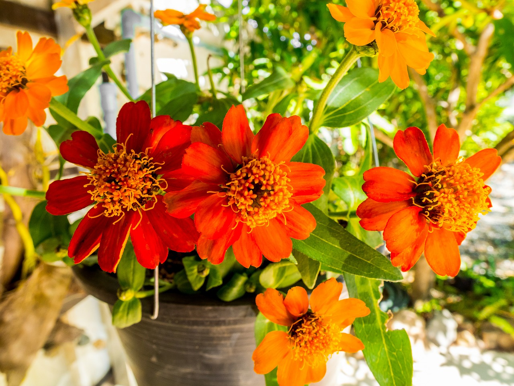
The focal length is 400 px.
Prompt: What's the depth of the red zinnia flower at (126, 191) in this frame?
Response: 139 mm

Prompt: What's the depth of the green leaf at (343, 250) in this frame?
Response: 149 mm

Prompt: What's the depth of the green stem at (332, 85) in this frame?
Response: 157 mm

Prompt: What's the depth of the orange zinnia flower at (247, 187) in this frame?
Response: 134 mm

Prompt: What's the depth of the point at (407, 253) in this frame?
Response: 140 mm

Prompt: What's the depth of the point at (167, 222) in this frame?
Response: 137 mm

